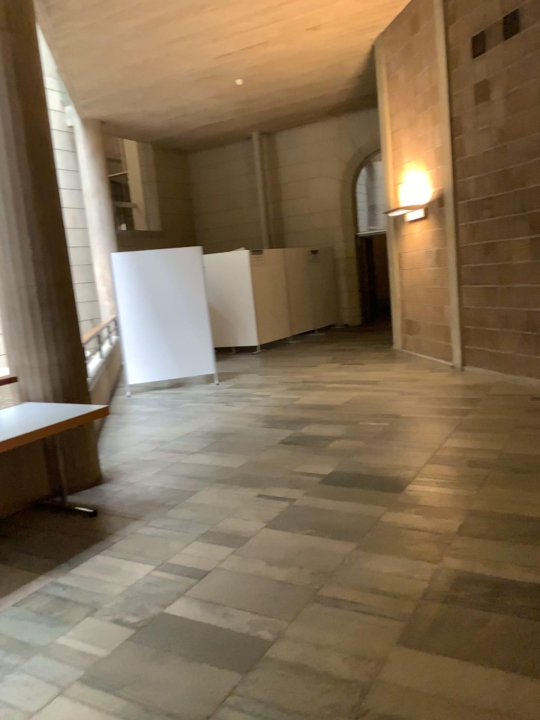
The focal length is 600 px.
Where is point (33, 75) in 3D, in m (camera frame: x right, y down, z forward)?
(-1.65, -1.96, 4.16)

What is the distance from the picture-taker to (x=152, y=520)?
12.4ft

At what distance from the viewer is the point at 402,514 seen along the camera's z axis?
11.6 ft

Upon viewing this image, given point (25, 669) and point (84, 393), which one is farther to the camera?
point (84, 393)

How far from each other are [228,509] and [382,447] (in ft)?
4.98

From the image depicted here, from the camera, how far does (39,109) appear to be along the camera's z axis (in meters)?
4.22

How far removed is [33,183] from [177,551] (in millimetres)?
2716

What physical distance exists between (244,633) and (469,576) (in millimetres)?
1084

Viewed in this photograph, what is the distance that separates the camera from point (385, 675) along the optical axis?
2.19m

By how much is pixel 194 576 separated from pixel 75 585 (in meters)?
0.61

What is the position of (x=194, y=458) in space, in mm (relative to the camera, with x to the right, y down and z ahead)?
(-629, 821, 4879)

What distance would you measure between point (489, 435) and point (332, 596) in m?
2.46

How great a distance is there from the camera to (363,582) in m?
2.84

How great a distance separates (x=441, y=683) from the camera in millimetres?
2119

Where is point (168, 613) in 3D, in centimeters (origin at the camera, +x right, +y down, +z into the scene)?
(-46, 116, 271)

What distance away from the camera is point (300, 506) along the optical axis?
3803 millimetres

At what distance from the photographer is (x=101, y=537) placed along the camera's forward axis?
142 inches

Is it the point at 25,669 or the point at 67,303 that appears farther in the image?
the point at 67,303

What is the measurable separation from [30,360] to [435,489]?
116 inches

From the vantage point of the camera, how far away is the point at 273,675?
224 cm
